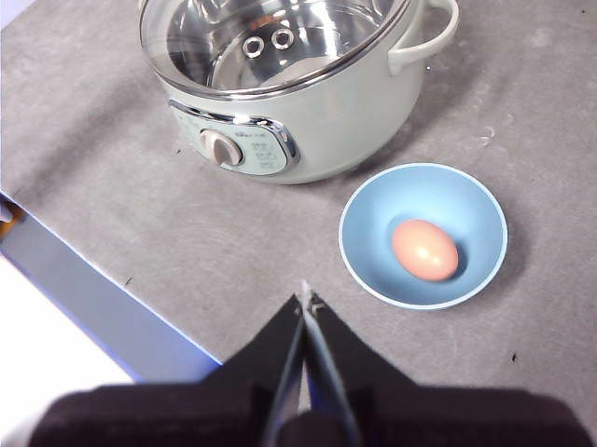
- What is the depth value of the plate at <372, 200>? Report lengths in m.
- 0.352 m.
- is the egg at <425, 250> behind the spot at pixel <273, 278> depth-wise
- No.
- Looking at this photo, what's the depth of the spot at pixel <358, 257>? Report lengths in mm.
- 338 mm.
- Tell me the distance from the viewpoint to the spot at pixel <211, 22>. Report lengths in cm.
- 42.7 cm.
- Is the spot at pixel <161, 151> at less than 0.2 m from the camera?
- No.
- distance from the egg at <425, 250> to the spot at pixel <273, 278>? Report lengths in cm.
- 13.9 cm.
